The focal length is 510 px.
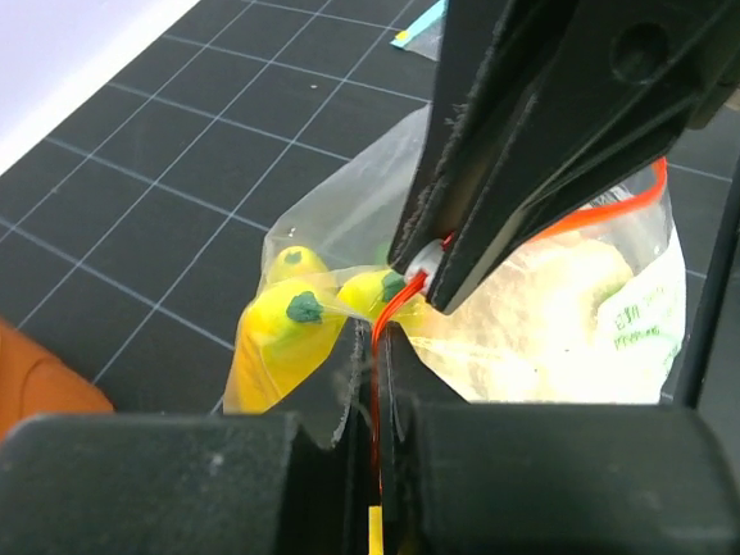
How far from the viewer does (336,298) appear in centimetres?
15.7

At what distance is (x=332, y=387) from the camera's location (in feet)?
0.304

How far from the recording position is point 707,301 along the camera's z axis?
1.181ft

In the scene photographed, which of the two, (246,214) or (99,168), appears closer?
(246,214)

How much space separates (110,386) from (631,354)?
389mm

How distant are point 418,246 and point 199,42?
0.646 m

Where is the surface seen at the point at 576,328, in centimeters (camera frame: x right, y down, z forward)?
(6.6, 1.6, 15.8)

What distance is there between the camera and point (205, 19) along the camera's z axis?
0.682 m

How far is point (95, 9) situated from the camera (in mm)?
618

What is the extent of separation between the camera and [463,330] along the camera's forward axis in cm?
15.9

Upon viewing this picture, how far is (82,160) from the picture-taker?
564 mm

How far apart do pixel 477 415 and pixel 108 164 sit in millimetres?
611

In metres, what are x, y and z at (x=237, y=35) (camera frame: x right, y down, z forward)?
(-0.171, -0.314, 0.648)

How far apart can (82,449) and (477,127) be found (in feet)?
0.316

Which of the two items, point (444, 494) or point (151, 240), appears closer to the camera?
point (444, 494)

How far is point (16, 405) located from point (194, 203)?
0.276 meters

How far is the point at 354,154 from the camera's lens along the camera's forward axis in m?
0.500

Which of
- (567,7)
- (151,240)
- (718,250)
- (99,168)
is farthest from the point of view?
(99,168)

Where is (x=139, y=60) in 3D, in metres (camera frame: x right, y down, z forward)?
(-0.300, -0.282, 0.654)

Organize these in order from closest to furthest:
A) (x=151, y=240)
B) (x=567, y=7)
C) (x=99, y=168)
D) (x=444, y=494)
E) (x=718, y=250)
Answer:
1. (x=444, y=494)
2. (x=567, y=7)
3. (x=718, y=250)
4. (x=151, y=240)
5. (x=99, y=168)

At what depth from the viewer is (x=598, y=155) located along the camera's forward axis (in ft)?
0.356

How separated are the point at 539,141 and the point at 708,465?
73mm

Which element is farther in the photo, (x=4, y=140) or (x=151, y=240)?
(x=4, y=140)
